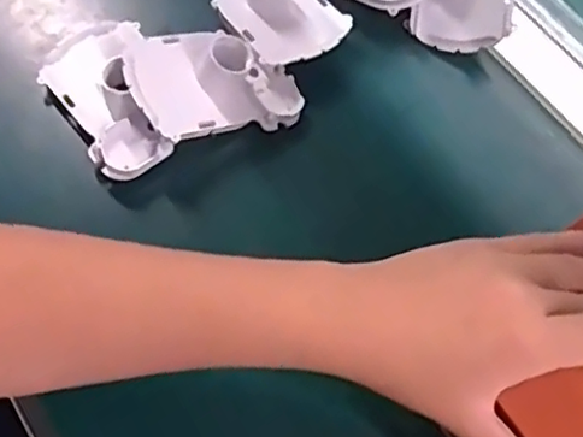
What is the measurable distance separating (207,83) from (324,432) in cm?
19.4

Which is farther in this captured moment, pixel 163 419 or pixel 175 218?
pixel 175 218

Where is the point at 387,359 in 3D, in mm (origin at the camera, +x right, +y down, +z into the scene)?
(39, 58, 306)

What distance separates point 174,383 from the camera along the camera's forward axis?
35.2 centimetres

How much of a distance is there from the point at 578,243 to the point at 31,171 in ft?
0.97

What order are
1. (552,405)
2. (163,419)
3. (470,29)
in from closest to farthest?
(552,405), (163,419), (470,29)

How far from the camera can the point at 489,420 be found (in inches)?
11.91

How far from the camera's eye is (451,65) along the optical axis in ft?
1.54

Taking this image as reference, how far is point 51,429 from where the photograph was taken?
1.094 ft

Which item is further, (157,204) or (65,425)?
(157,204)

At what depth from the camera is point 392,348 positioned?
0.30m

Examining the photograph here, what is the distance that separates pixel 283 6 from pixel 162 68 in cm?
9.6

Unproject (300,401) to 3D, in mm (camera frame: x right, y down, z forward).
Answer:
(4, 88, 362)

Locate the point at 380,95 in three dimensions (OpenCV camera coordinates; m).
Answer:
(0.056, -0.078, 0.454)

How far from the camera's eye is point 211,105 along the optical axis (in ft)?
1.33

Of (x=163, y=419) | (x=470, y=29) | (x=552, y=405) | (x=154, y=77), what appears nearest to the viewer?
(x=552, y=405)

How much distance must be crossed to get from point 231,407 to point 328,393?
0.157ft

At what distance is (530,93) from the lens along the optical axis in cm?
46.9

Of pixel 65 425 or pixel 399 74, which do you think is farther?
pixel 399 74

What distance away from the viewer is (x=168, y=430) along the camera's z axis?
35.0 cm

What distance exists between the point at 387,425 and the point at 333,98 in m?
0.19

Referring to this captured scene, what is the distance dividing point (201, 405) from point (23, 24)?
265 mm

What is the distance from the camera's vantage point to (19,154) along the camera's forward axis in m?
0.42
